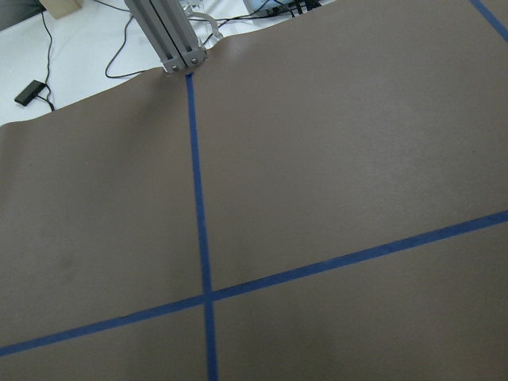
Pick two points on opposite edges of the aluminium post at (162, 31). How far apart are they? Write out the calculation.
Physical span ~ 6.7 cm
Opposite edges: (148, 40), (187, 17)
Apparent span = sqrt((187 - 148)**2 + (40 - 17)**2) = 45 px
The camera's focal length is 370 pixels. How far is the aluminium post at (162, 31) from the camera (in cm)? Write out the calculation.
Distance from the camera = focal length * physical span / apparent span = 370 * 6.7 / 45 = 55.1 cm
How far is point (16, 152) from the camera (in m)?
0.637
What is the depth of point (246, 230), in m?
0.407
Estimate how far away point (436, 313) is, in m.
0.306
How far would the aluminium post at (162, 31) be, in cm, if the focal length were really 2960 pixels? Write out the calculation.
Distance from the camera = focal length * physical span / apparent span = 2960 * 6.7 / 45 = 440.7 cm
